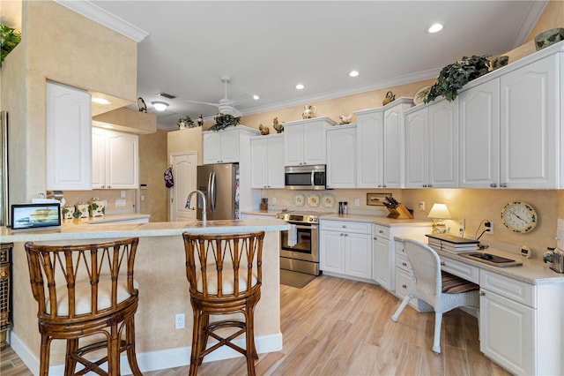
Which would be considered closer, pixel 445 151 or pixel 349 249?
pixel 445 151

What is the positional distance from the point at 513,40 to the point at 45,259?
4.61 m

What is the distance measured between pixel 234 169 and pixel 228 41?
2.35m

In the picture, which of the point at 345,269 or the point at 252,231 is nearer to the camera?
the point at 252,231

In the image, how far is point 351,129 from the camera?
3.95 metres

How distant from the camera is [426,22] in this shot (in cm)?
250

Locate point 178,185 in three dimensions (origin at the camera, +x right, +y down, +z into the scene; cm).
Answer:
(-220, -5, 524)

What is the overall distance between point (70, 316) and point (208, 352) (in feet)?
2.81

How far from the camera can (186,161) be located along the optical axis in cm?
520

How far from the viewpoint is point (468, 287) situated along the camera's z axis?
2.27 m

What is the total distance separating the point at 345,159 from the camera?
13.1 ft

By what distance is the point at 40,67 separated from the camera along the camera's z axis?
6.56ft

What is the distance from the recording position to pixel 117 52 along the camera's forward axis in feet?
8.08

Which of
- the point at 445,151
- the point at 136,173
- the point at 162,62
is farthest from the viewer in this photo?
the point at 136,173

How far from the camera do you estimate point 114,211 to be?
4.18 m

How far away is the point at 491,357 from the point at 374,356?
0.90m

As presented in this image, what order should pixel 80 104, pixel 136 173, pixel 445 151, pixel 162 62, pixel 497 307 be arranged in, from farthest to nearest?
pixel 136 173, pixel 162 62, pixel 445 151, pixel 80 104, pixel 497 307

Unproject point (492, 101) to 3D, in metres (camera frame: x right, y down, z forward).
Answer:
(1.87, -0.76, 2.19)

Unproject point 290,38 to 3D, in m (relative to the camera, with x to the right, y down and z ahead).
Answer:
(0.09, -1.66, 2.74)

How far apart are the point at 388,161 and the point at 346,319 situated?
2.18m

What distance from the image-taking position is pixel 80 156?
229 centimetres

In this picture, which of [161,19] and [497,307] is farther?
[161,19]

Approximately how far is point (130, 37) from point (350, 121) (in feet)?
10.3
